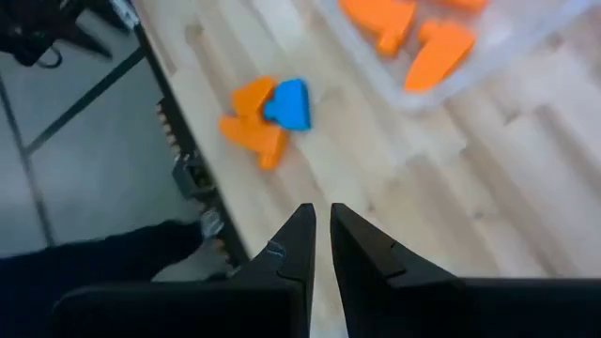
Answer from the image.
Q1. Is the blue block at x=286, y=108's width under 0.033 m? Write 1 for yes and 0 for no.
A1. 0

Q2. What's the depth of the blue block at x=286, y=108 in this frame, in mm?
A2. That's 391 mm.

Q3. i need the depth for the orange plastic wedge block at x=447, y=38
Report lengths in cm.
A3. I'd estimate 32.7 cm.

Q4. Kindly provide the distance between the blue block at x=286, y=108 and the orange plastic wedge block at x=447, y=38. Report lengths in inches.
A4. I'd say 7.8 in.

